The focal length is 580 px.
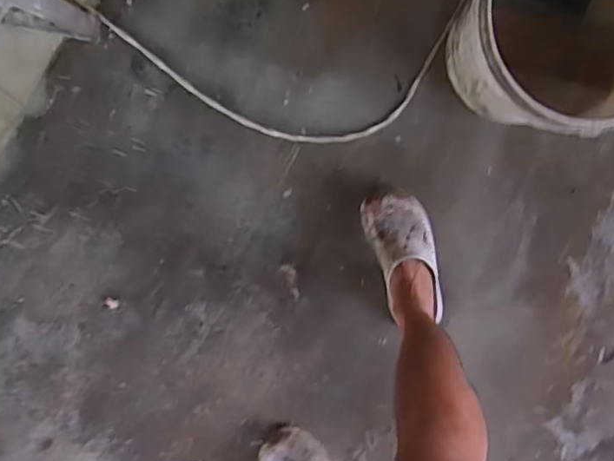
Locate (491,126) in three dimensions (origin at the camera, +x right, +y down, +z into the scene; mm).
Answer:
(357, -201, 1084)

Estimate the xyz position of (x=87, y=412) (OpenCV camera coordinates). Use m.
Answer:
(-0.417, 0.348, 1.157)

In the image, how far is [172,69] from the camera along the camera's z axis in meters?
1.069

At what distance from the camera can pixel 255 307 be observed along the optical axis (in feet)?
3.705

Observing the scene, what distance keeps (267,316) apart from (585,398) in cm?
68.6

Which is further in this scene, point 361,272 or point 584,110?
point 361,272

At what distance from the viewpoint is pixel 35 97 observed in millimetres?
1088

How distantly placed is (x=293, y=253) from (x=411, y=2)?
1.717 feet

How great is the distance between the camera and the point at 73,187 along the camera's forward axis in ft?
3.605

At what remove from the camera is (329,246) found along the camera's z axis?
3.661 feet

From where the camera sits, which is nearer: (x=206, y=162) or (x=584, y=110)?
(x=584, y=110)

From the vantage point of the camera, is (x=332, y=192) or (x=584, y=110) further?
(x=332, y=192)

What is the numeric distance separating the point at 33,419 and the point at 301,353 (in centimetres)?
52.0

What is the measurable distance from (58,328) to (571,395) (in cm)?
102.9

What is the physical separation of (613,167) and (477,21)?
53.1cm

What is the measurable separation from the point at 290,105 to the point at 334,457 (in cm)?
70.1

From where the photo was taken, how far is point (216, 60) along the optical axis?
1071 mm

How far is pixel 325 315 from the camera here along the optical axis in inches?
44.70

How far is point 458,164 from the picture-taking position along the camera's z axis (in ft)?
3.562

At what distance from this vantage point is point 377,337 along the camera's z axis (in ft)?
3.706

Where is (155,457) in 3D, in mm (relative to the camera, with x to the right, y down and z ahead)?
(-293, 445, 1174)
